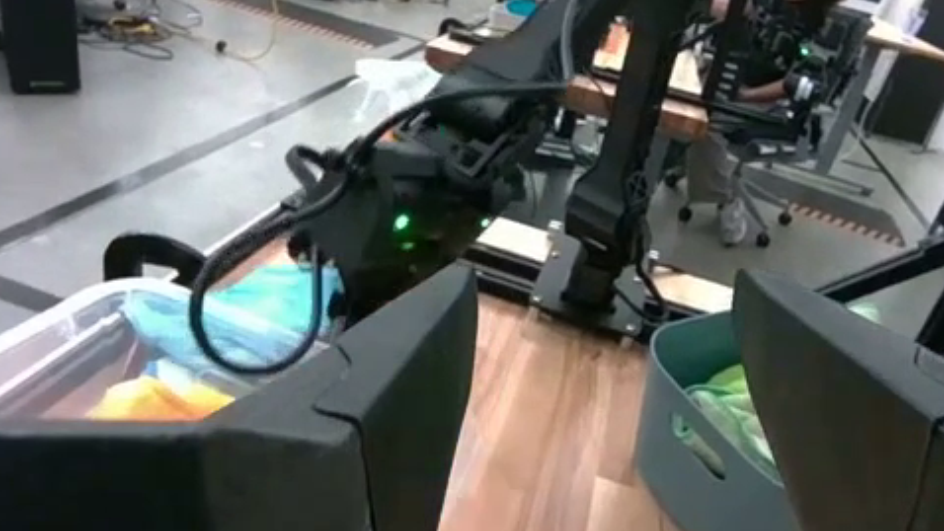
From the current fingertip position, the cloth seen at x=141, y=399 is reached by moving 23.2 cm left, 16.6 cm down and 18.1 cm forward.
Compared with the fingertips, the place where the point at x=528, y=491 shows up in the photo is lower.
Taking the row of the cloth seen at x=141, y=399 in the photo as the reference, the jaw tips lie above it.
